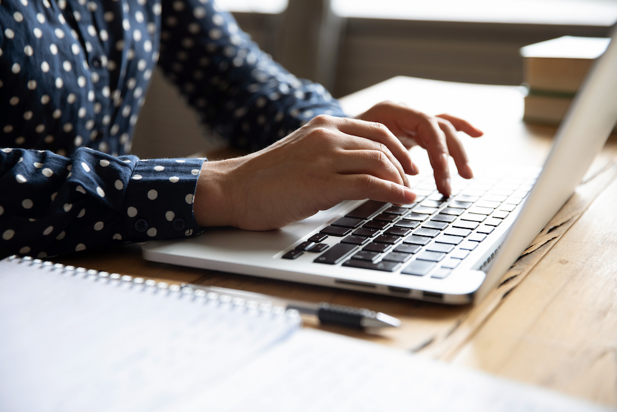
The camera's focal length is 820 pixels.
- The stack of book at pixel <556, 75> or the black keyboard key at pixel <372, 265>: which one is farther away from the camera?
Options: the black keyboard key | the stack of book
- the stack of book
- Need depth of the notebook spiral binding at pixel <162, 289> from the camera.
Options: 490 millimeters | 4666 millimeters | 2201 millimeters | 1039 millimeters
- 490 millimeters
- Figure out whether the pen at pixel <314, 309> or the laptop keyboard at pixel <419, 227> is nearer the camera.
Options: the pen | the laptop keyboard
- the pen
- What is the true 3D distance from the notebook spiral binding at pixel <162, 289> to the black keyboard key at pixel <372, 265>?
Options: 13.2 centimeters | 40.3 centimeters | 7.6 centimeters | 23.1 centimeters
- 13.2 centimeters
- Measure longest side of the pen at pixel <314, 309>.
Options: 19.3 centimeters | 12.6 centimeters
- 12.6 centimeters
